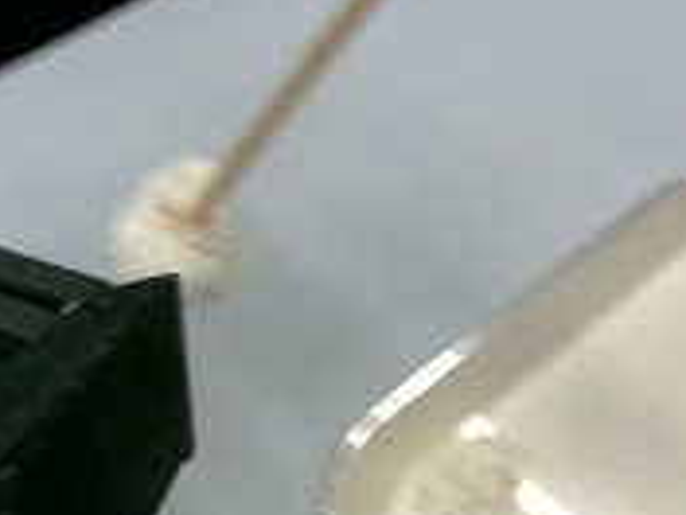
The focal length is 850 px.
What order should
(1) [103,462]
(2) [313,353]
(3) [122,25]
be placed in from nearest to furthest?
1. (1) [103,462]
2. (2) [313,353]
3. (3) [122,25]

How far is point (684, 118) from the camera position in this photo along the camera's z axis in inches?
10.24

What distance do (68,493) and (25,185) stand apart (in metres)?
0.309

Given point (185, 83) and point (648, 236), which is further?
point (185, 83)

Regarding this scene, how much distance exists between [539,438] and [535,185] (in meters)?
0.094

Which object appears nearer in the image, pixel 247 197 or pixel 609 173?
pixel 609 173

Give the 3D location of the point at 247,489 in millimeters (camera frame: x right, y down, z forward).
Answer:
(-23, 59, 218)

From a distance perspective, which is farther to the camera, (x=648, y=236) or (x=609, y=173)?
(x=609, y=173)

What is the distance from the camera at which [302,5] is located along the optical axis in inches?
15.78

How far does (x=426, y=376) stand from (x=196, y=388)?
0.079 meters

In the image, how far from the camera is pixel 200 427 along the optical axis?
0.239 metres

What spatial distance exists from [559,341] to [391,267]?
6.4cm

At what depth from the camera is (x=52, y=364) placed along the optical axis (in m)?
0.082

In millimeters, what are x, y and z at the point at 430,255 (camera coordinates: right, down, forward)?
(27, -1, 256)

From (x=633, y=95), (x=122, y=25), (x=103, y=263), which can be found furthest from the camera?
(x=122, y=25)

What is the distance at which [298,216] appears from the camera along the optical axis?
290 millimetres

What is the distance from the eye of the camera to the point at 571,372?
0.678 ft

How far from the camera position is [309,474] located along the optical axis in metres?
0.215

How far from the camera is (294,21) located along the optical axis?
0.393 metres

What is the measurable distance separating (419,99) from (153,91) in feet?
0.429

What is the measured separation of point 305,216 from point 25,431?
22.1 cm

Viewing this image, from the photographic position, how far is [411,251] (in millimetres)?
259

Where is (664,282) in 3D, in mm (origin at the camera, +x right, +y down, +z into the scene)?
(85, 7, 216)
